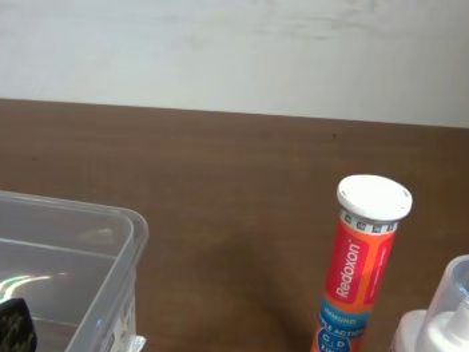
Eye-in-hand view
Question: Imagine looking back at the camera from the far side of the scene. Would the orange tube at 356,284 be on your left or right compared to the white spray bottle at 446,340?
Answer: Right.

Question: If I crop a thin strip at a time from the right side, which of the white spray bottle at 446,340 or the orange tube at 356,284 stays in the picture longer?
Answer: The orange tube.

